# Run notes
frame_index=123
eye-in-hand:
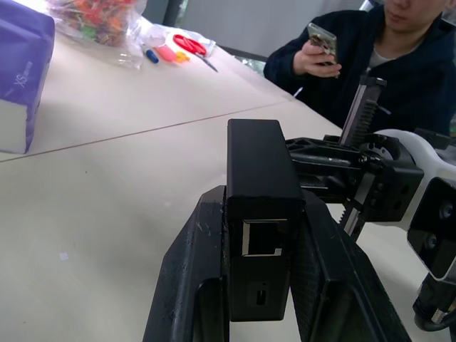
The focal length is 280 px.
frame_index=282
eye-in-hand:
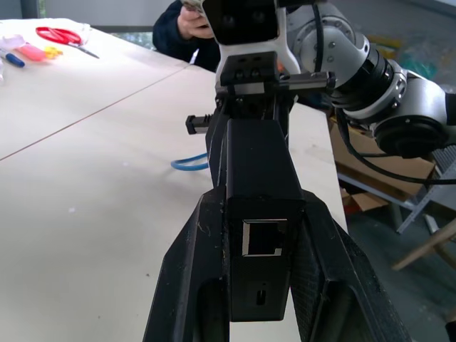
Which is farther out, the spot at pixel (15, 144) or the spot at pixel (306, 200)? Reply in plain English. The spot at pixel (15, 144).
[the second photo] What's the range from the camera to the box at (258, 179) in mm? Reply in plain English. It's about 79 mm away.
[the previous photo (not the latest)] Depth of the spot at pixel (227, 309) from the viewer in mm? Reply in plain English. 61 mm.
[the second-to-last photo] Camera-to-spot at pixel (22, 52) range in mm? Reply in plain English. It's roughly 184 mm from the lens.
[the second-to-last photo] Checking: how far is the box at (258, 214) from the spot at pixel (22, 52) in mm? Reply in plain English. Straight line: 204 mm.
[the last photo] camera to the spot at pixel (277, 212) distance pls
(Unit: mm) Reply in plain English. It's roughly 73 mm from the lens.
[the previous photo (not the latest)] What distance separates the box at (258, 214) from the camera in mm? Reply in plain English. Close to 72 mm.
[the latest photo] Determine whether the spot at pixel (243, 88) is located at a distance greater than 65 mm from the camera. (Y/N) Y.
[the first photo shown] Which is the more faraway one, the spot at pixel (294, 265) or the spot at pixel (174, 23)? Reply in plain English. The spot at pixel (174, 23) is deeper.
